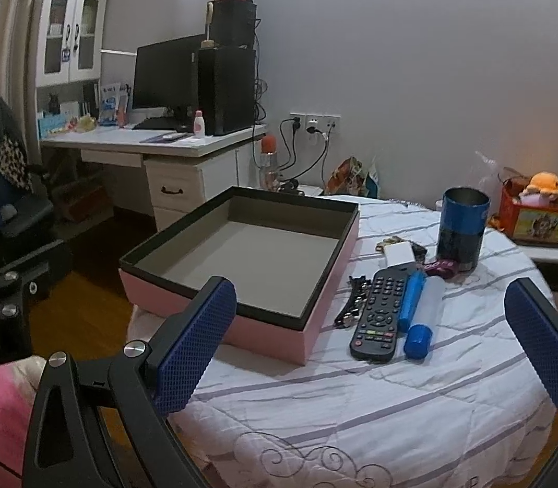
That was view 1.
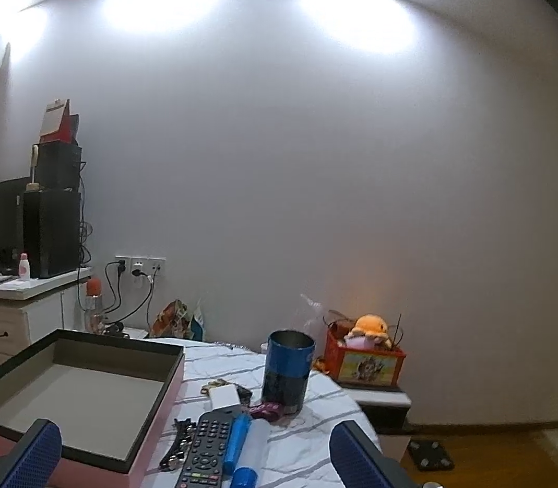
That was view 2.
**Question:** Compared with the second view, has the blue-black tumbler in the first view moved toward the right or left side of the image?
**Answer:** Right

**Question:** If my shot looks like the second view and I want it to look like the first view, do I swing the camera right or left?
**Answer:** Left

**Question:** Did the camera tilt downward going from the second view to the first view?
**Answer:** Yes

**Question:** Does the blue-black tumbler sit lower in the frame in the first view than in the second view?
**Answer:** No

